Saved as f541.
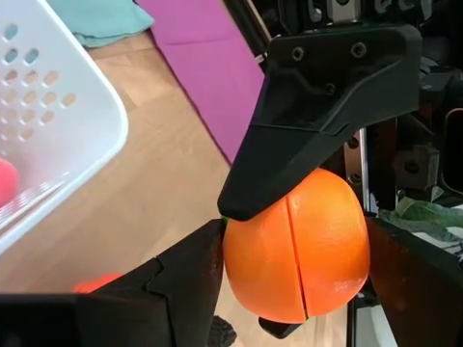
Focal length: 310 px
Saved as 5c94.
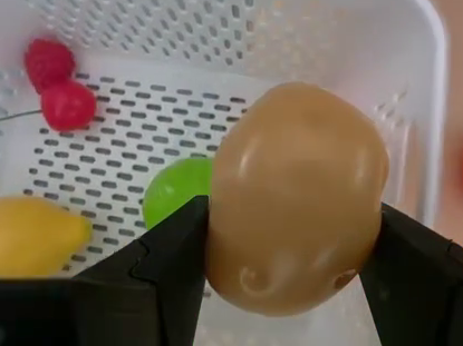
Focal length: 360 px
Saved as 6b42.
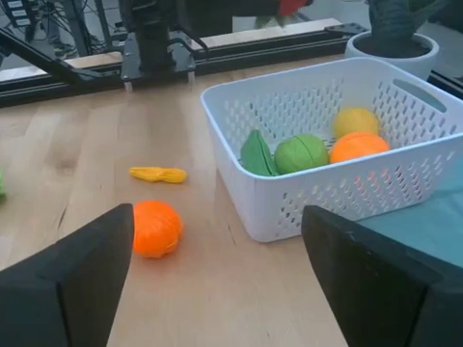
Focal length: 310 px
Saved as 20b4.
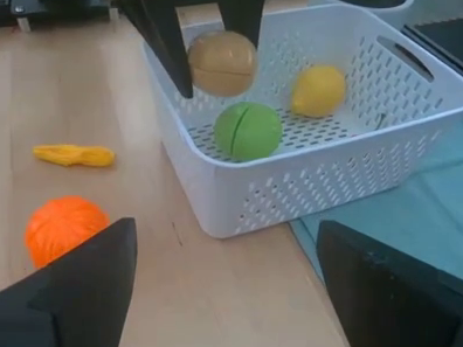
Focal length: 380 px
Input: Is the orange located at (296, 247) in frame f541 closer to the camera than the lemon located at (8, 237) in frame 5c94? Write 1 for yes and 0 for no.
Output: 1
